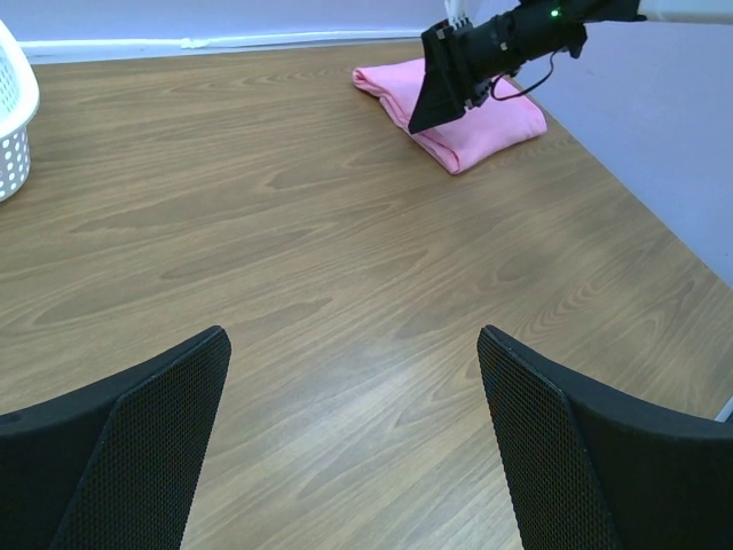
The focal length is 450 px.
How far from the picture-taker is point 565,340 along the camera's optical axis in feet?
1.627

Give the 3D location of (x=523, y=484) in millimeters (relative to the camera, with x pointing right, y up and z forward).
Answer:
(37, -49, 107)

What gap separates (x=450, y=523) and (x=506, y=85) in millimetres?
660

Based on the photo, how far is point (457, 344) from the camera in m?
0.447

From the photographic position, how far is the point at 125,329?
355mm

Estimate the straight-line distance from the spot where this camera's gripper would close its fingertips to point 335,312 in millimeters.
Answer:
275

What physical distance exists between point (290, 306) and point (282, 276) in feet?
0.108

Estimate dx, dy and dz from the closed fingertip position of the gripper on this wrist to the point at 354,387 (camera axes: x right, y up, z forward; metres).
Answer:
(-0.008, -0.076, 0.239)

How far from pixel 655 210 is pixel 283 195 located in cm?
61.1

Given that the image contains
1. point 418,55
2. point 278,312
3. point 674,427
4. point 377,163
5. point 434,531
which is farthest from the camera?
point 418,55

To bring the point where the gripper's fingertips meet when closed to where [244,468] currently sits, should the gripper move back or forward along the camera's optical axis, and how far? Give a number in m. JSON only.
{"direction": "forward", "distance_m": 0.178}

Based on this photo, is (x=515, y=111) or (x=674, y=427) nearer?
(x=674, y=427)

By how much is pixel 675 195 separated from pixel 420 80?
0.437 metres

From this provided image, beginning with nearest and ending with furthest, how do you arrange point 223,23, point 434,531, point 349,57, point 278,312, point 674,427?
point 674,427, point 434,531, point 278,312, point 223,23, point 349,57

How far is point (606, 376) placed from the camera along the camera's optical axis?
0.486 m

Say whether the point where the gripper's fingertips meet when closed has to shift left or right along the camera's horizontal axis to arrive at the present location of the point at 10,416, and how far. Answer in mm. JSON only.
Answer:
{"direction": "left", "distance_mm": 58}

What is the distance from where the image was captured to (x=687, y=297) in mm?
611

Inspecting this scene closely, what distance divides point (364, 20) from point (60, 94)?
0.482 m

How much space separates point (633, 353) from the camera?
51.8cm

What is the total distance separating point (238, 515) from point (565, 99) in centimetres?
81.3

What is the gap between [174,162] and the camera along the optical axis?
1.520ft

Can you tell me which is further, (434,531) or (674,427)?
(434,531)

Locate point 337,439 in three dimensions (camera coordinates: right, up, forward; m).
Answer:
(-0.026, -0.127, 0.359)

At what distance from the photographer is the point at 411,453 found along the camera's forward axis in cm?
37.2

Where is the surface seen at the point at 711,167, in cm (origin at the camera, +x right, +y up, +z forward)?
(50.3, 16.7, 65.2)

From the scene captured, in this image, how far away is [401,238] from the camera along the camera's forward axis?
19.80 inches
